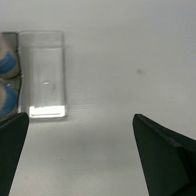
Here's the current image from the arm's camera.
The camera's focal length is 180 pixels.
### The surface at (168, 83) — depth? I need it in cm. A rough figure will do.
40cm or so.

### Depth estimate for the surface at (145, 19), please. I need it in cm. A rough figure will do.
The surface at (145, 19) sits about 41cm away.

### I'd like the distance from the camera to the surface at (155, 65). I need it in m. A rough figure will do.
I'd estimate 0.40m.

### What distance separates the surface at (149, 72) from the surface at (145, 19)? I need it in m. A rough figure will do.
0.13m

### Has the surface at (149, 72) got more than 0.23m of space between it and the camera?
yes

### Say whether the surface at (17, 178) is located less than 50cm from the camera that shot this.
yes

